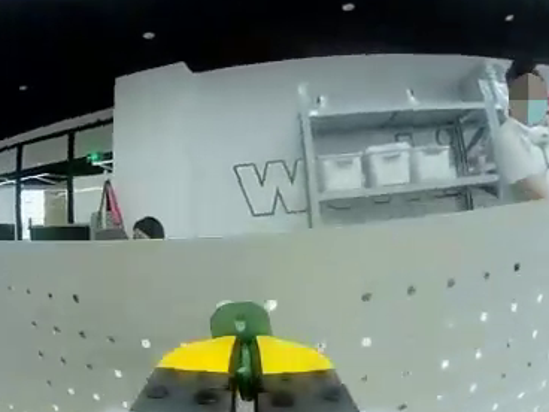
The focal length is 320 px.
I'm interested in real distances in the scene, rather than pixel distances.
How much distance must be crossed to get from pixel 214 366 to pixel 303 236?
92 mm

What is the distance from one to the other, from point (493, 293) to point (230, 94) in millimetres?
2827

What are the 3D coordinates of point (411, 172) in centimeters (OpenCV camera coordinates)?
(94.7, -21.9, 203.0)

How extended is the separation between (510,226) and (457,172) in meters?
2.901

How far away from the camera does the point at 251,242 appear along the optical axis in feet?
0.541

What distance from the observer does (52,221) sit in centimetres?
331.6

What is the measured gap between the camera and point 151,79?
2.642 m

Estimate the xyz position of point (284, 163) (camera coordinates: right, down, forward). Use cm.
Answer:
(8.5, -35.7, 264.8)

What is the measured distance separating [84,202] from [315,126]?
9.303ft

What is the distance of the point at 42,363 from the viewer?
173 millimetres

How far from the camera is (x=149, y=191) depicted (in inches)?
100.46

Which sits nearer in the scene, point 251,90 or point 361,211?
point 361,211

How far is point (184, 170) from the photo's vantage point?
2588 millimetres

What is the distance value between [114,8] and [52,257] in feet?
8.052

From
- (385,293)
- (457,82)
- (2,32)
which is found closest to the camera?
(385,293)

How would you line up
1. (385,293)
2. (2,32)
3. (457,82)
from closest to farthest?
(385,293) → (2,32) → (457,82)

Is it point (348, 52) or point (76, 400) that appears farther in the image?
point (348, 52)

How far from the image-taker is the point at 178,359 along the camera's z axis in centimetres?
8.4

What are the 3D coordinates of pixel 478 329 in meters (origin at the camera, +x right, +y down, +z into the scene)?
(0.126, 0.076, 0.153)

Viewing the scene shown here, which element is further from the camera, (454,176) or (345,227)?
(454,176)

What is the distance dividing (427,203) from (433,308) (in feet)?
8.576

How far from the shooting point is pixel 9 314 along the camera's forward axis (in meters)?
0.177

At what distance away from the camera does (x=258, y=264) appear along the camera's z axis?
0.164 m
